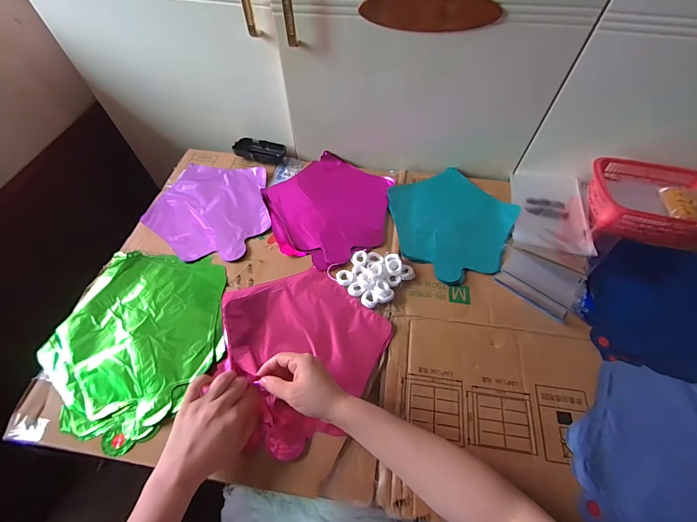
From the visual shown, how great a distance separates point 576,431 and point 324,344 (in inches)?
14.06

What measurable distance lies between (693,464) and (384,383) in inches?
16.08

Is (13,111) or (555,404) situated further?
(13,111)

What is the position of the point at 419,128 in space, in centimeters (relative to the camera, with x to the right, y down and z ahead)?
(13.9, -25.9, 63.4)

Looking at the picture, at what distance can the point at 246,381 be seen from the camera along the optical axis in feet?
1.362

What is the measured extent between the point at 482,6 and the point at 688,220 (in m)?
0.505

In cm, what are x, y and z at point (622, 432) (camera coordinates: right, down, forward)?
(36.3, 22.7, 42.9)

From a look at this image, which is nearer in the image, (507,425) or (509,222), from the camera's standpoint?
(507,425)

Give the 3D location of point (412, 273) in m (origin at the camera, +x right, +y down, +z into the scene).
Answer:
(0.107, 0.021, 0.541)

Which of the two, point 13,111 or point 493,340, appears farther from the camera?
point 13,111

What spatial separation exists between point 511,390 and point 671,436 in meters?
0.208

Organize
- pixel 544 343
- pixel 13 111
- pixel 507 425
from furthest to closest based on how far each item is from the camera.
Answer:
pixel 13 111 > pixel 544 343 > pixel 507 425

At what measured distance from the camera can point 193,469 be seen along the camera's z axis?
13.77 inches

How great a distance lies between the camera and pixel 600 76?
0.829 metres

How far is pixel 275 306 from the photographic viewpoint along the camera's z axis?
50.4 cm

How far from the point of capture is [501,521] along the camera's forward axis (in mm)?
323

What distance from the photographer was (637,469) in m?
0.411

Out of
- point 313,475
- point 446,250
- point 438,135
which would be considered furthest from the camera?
point 438,135

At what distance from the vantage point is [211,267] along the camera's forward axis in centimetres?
55.2

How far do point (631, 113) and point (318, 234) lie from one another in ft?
2.840

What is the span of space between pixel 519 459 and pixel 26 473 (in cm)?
133.5

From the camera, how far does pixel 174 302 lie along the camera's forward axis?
0.515m

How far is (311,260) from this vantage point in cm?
55.8
